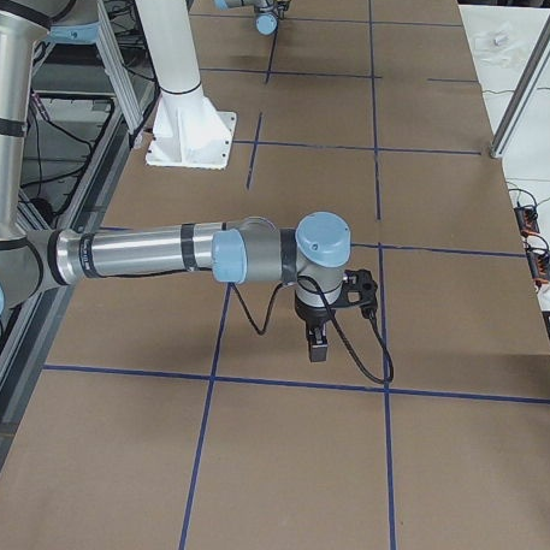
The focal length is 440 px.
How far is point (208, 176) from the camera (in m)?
1.394
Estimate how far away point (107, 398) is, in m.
0.996
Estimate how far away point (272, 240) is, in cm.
61.3
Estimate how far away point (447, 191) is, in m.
1.360
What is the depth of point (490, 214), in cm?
130.6
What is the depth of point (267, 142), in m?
1.484
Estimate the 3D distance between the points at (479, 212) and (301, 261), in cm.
88.7
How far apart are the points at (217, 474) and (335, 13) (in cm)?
187.7
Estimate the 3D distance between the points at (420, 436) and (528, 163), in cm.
110.5
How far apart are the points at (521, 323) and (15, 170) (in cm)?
110.1
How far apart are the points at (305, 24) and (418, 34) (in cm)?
48.3
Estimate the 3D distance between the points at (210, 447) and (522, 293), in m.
0.856
